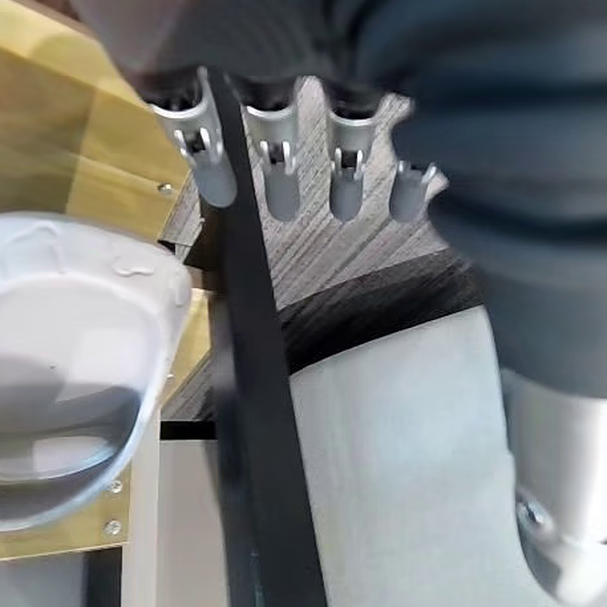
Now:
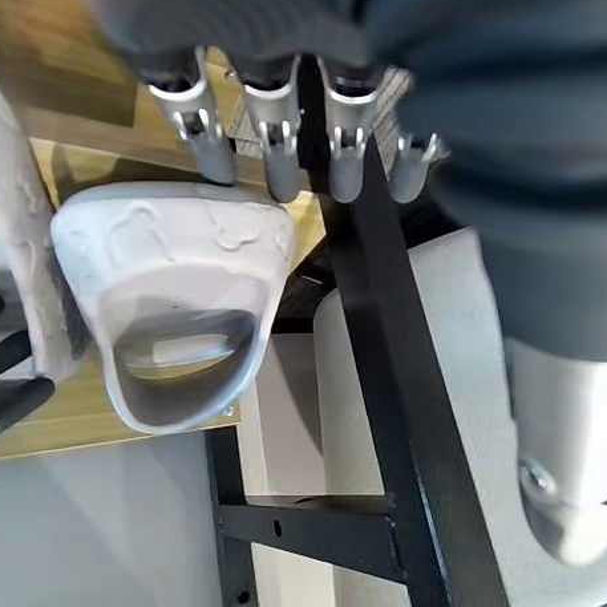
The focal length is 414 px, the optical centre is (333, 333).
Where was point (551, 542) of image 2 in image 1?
on the gripper
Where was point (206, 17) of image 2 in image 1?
on the gripper
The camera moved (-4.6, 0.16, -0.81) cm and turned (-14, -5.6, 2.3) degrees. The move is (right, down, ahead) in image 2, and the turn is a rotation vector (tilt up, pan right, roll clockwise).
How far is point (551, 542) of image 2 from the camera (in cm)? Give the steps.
In image 1: it moves with the camera, so can't triangulate
Depth by eye ≈ 10.8 cm
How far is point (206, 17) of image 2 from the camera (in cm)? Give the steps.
In image 1: it moves with the camera, so can't triangulate
Depth by eye ≈ 6.7 cm
